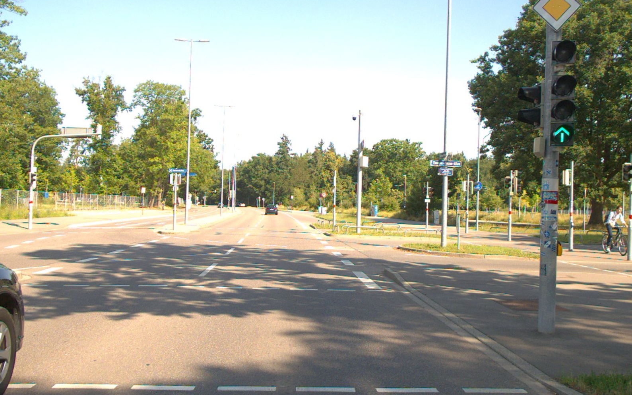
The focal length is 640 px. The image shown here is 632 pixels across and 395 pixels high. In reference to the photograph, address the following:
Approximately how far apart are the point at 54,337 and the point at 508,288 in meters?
8.11

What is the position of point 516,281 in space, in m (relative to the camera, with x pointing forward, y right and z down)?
(13.13, 4.07, 1.64)

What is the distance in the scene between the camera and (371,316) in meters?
8.87

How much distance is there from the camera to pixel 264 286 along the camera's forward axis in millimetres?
12061

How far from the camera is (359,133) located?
33.0 m

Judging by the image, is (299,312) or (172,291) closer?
(299,312)

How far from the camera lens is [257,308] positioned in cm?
947

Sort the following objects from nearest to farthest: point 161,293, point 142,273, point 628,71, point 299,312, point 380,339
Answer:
1. point 380,339
2. point 299,312
3. point 161,293
4. point 142,273
5. point 628,71

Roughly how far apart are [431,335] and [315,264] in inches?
365

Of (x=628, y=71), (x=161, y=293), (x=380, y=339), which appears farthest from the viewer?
(x=628, y=71)

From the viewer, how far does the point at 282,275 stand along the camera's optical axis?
13995 mm

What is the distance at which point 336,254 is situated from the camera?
2006 centimetres

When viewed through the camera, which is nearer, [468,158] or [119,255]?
[119,255]

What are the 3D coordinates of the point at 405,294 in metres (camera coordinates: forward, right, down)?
(11.18, 1.56, 1.61)

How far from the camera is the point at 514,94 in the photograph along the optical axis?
167 ft

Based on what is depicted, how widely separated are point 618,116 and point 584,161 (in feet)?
12.8

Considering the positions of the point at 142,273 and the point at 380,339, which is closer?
the point at 380,339

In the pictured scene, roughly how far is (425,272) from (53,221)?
39138 mm

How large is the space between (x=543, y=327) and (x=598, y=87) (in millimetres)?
45090

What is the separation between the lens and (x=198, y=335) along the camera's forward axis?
24.5 feet

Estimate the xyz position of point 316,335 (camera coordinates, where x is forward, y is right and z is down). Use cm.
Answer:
(752, 1, 155)

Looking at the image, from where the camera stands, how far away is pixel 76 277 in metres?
13.0

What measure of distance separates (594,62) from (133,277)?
43.3 metres
